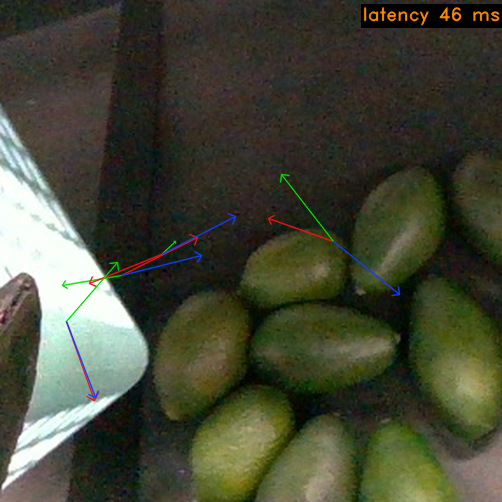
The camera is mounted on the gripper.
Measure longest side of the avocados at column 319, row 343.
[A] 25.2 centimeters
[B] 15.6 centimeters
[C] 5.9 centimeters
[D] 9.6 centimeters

[D] 9.6 centimeters

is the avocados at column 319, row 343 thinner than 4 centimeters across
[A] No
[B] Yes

[A] No

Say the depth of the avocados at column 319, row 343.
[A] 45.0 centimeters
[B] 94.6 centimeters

[A] 45.0 centimeters

